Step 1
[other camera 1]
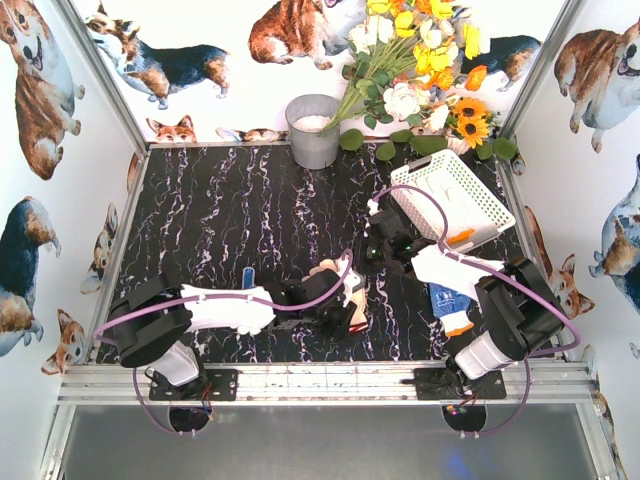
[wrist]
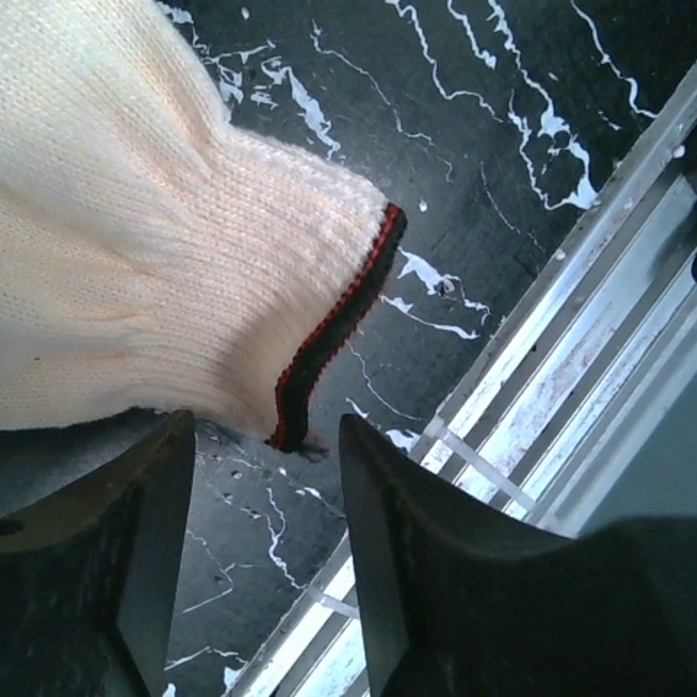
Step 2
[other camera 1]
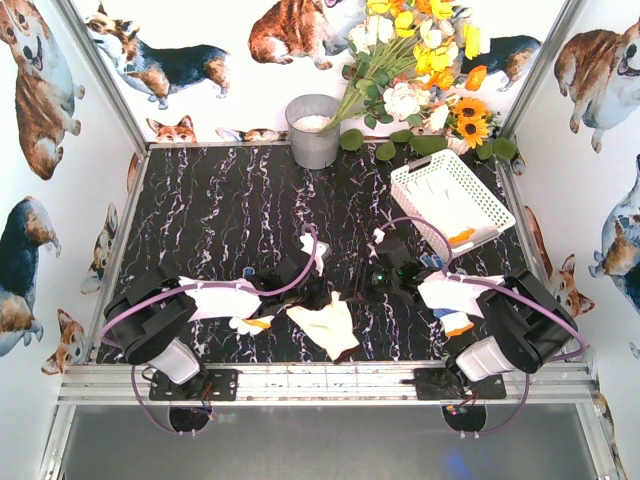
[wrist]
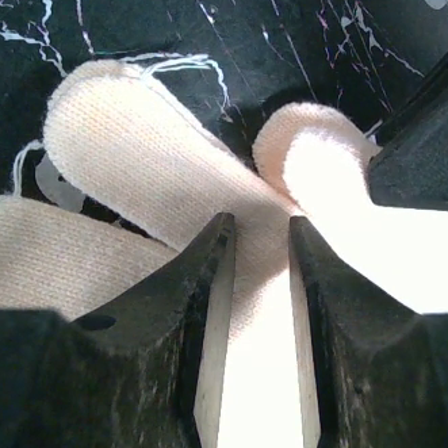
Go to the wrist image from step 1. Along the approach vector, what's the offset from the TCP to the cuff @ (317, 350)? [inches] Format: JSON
{"result_in": 0.3}

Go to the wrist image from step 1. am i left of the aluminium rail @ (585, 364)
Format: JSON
{"result": true}

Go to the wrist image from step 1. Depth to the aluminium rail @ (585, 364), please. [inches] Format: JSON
{"result_in": 8.6}

